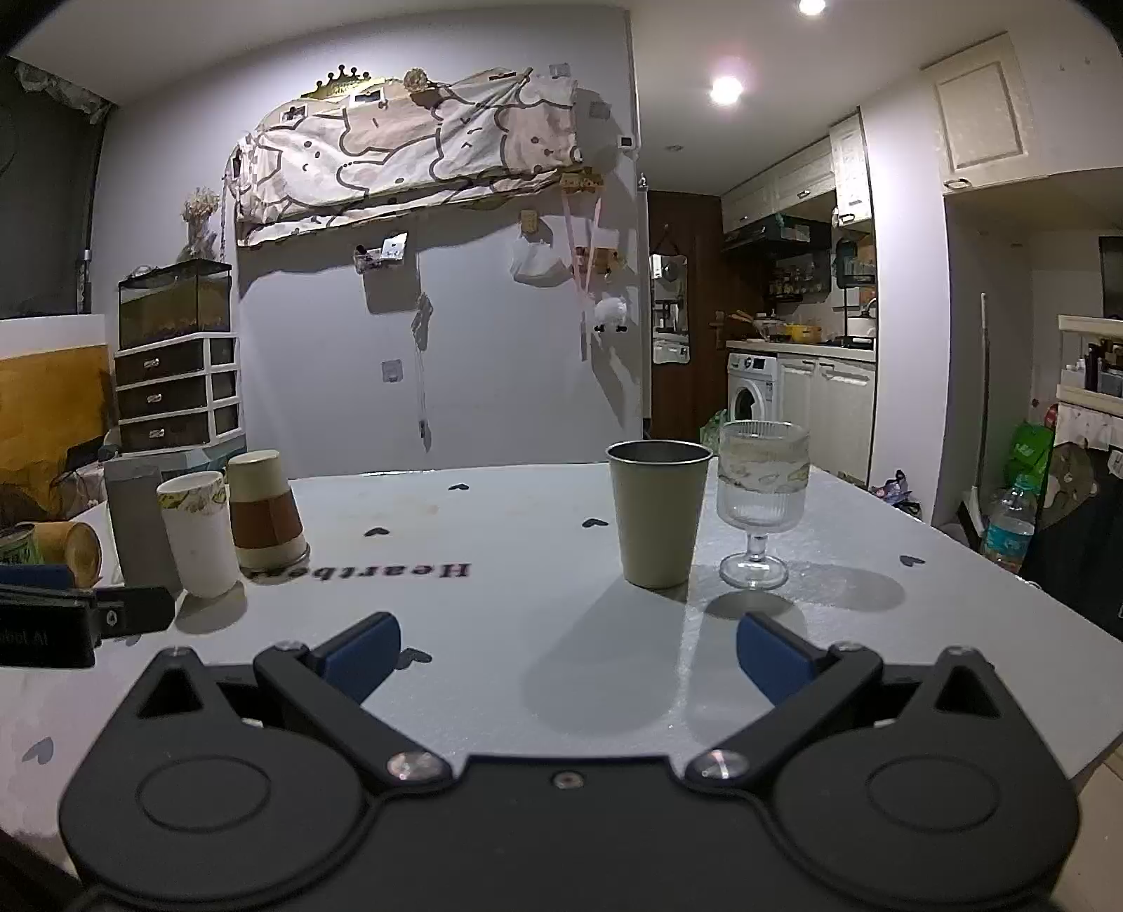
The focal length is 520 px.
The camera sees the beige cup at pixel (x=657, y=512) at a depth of 382 mm.
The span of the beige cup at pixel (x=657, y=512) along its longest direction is 122 mm.
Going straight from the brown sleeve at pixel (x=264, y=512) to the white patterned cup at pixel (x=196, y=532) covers 83 mm.
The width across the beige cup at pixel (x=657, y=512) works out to 65 mm.
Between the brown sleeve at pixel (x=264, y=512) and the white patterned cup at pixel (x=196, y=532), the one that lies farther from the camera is the brown sleeve.
